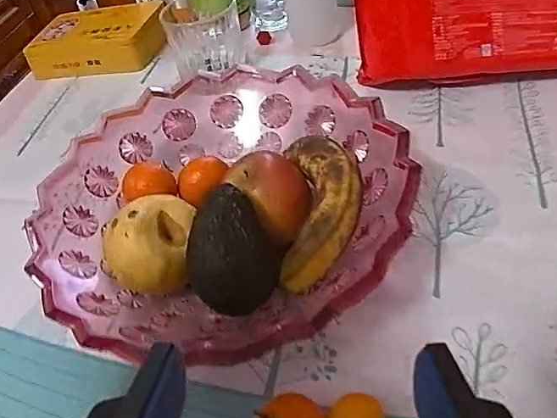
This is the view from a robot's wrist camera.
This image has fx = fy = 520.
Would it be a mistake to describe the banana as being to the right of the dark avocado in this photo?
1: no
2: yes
1
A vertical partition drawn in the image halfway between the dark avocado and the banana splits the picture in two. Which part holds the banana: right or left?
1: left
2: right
2
